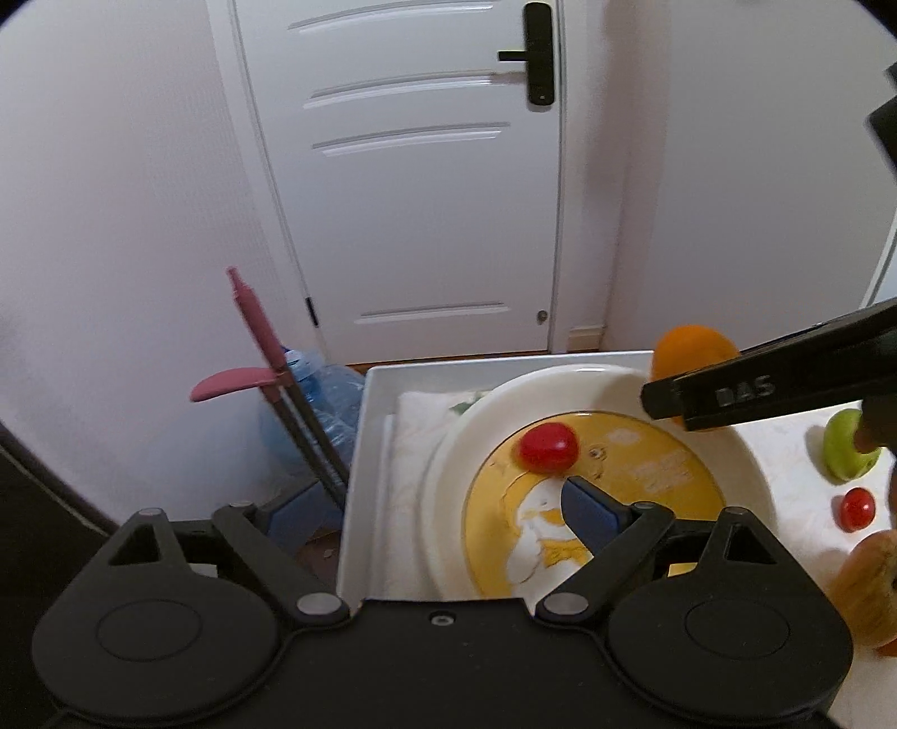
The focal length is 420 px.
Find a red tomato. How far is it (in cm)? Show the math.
Location: (548, 447)
Edges: (515, 449), (579, 449)
Span in the image = 579 - 515 = 64 px
Physical span ≈ 3.8 cm
Distance = focal length * physical span / span in the image = 420 * 3.8 / 64 = 24.9 cm
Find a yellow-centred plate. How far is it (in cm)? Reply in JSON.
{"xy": [560, 387], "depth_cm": 26.0}
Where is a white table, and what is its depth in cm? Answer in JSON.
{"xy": [785, 448], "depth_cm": 23.8}
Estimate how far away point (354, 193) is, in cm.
99.5
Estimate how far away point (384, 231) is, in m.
1.083
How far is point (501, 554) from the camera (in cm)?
20.9
